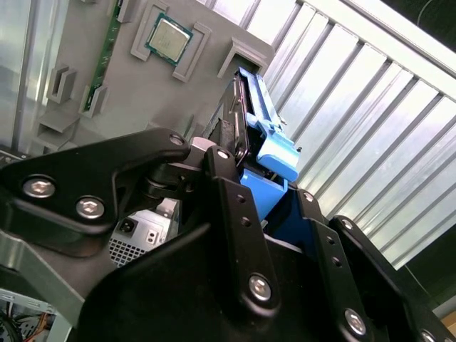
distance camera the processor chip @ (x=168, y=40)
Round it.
28 centimetres
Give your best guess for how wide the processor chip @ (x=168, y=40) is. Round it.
4 centimetres
